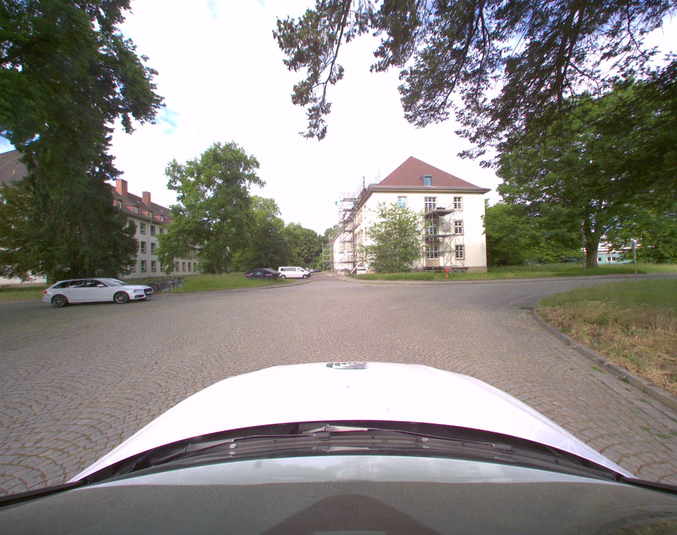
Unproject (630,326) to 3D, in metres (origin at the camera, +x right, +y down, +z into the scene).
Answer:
(5.27, 1.10, 4.64)

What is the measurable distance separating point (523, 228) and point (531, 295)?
1670cm

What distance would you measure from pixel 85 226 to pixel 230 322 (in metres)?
25.1

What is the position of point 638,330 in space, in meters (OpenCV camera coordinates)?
(5.10, 1.09, 4.37)

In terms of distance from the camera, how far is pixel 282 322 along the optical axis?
7.31 meters

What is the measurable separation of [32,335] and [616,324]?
46.4ft

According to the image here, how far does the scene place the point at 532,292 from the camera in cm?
1332

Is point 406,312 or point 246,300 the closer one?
point 406,312

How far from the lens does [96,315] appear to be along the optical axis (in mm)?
10252

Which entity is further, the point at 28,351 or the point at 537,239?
the point at 537,239

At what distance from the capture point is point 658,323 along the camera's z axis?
4.44 meters

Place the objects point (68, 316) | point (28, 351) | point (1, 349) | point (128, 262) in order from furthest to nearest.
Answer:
point (128, 262), point (68, 316), point (1, 349), point (28, 351)

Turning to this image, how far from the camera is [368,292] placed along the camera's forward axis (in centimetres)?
1543

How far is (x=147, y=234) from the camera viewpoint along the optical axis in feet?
160

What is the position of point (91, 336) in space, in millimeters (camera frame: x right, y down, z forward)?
(-6631, 1826, 6673)

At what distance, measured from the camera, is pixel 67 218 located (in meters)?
21.4

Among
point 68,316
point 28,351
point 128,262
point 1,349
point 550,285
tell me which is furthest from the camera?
point 128,262

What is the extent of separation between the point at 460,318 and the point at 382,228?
2219cm

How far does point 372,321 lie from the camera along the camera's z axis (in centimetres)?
702

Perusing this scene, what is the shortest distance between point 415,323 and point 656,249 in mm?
57445

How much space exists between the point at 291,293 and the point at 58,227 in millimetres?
22920

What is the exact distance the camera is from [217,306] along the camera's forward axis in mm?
11354

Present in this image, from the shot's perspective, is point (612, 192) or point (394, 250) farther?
point (394, 250)
